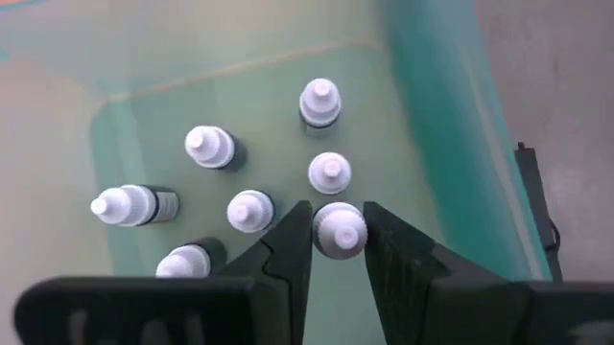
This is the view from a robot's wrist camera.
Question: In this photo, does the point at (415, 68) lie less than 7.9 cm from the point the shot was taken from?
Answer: no

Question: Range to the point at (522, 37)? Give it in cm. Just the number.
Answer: 15.7

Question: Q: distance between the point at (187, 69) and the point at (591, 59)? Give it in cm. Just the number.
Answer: 20.8

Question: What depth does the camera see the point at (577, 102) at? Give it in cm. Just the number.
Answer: 15.3

